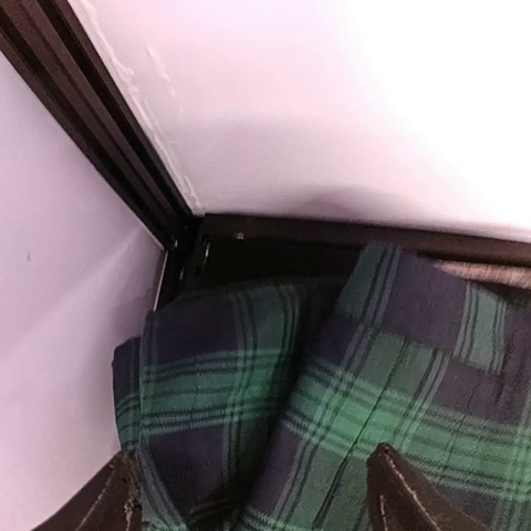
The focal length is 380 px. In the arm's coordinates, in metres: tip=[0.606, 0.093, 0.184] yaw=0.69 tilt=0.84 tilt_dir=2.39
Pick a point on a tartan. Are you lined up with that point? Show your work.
Tartan: at (259, 393)
Spot straight below the gripper: (278, 448)
Offset right in the picture ≈ -0.010 m
Offset up in the picture ≈ 0.027 m
Picture right, in the arm's axes = (cos(yaw), sin(yaw)) = (cos(0.69), sin(0.69)) = (0.771, 0.637)
Picture up, in the arm's axes = (-sin(yaw), cos(yaw)) = (-0.637, 0.771)
Move = offset right × picture right + offset up × picture up = -0.010 × (0.771, 0.637) + 0.027 × (-0.637, 0.771) = (-0.025, 0.014) m
New position = tip + move = (0.606, 0.093) + (-0.025, 0.014) = (0.581, 0.107) m
Length of the move = √((-0.025)² + 0.014²) = 0.029 m
Lined up (within 0.02 m)? 0.029 ≥ 0.02, so no
